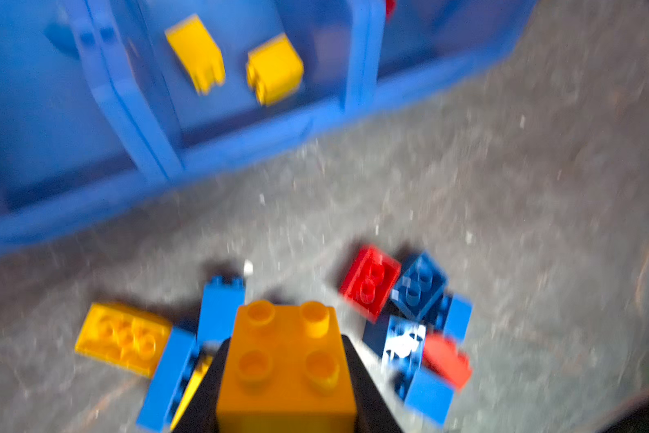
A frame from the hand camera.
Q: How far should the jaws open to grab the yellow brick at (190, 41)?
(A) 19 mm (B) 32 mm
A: B
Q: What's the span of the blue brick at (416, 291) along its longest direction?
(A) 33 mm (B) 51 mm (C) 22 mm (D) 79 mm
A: B
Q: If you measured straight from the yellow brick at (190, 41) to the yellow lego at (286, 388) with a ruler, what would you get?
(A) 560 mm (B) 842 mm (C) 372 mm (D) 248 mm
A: D
